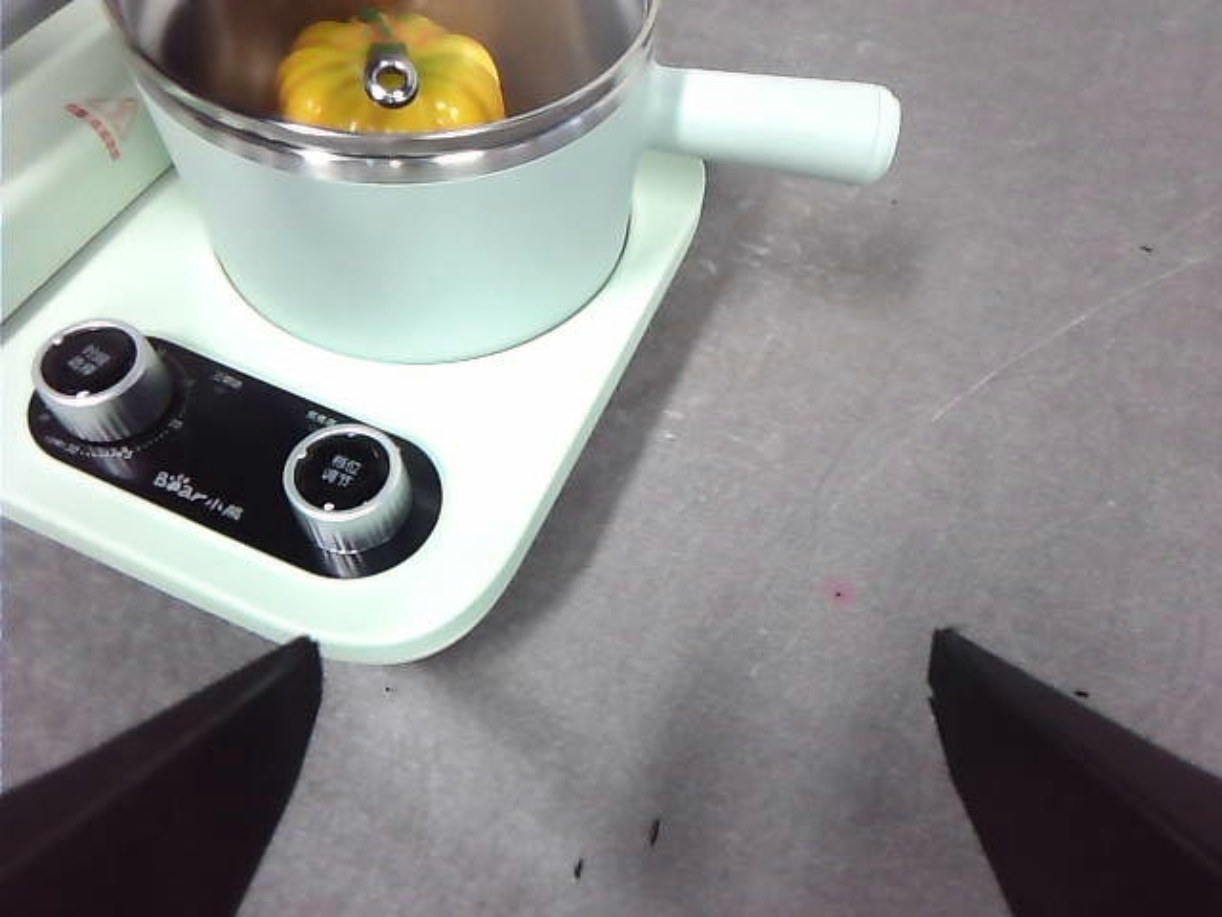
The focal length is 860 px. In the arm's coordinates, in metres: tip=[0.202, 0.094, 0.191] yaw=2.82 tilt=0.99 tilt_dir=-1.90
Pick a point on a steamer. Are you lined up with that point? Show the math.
Steamer: pixel (422, 251)
Where the gripper would land if lowered vertically: (613, 882)
Offset right in the picture ≈ -0.059 m
Offset up in the picture ≈ 0.146 m
Picture right, in the arm's axes = (cos(yaw), sin(yaw)) = (cos(2.82), sin(2.82)) = (-0.949, 0.316)
Picture up, in the arm's axes = (-sin(yaw), cos(yaw)) = (-0.316, -0.949)
Move = offset right × picture right + offset up × picture up = -0.059 × (-0.949, 0.316) + 0.146 × (-0.316, -0.949) = (0.010, -0.157) m
Goal = tip + move = (0.202, 0.094) + (0.010, -0.157) = (0.212, -0.063) m
Distance to move = √(0.010² + (-0.157)²) = 0.157 m
Lined up (within 0.02 m)? 0.157 ≥ 0.02, so no
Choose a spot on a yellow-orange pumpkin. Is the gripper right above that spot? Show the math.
Yellow-orange pumpkin: pixel (327, 86)
Where the gripper would land if lowered vertically: (613, 882)
Offset right in the picture ≈ -0.099 m
Offset up in the picture ≈ 0.215 m
Picture right, in the arm's axes = (cos(yaw), sin(yaw)) = (cos(2.82), sin(2.82)) = (-0.949, 0.316)
Picture up, in the arm's axes = (-sin(yaw), cos(yaw)) = (-0.316, -0.949)
Move = offset right × picture right + offset up × picture up = -0.099 × (-0.949, 0.316) + 0.215 × (-0.316, -0.949) = (0.026, -0.235) m
Goal = tip + move = (0.202, 0.094) + (0.026, -0.235) = (0.228, -0.141) m
Distance to move = √(0.026² + (-0.235)²) = 0.236 m
Lined up (within 0.02 m)? 0.236 ≥ 0.02, so no
